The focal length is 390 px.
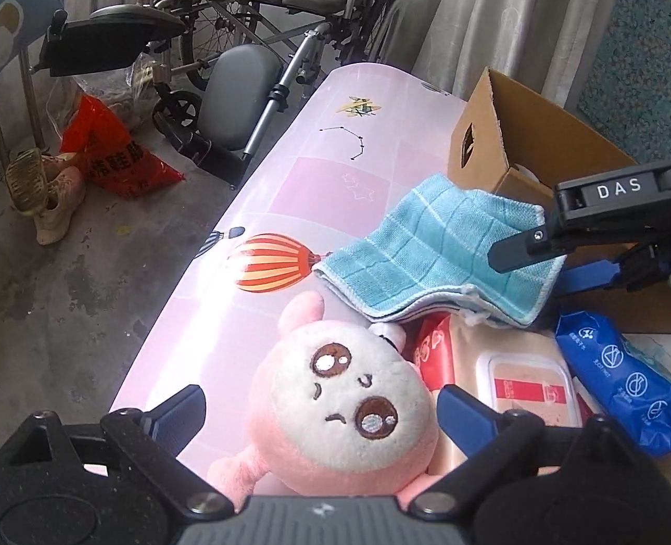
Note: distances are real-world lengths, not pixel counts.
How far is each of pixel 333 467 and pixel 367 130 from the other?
389mm

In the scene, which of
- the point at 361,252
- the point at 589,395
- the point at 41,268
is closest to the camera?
the point at 589,395

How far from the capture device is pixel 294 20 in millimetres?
1034

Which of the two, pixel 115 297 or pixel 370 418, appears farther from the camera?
pixel 115 297

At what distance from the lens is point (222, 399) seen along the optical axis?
8.53 inches

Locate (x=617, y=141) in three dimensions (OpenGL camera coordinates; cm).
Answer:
(125.8, 60.9, -132.8)

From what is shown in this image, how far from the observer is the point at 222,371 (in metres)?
0.228

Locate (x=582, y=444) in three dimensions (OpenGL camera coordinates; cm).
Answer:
(6.0, -4.0, -7.3)

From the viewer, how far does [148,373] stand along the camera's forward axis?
0.223 meters

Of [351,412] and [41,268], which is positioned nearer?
[351,412]

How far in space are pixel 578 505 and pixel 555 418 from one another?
0.585 ft

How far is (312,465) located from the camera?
14.3 cm

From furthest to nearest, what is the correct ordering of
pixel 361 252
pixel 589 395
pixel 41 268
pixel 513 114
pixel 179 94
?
1. pixel 179 94
2. pixel 41 268
3. pixel 513 114
4. pixel 361 252
5. pixel 589 395

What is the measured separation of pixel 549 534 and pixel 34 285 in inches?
38.45

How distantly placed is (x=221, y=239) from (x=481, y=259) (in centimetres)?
20.1

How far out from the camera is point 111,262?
78.8 centimetres

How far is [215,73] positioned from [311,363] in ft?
2.415

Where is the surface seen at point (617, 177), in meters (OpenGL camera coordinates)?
(0.133, 0.047, -0.144)

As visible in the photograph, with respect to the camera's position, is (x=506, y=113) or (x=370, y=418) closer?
(x=370, y=418)

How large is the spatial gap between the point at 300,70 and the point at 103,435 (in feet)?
2.838

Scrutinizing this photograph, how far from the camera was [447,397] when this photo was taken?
0.402 ft

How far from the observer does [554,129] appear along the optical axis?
434 mm

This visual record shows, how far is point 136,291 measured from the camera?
75.9 centimetres
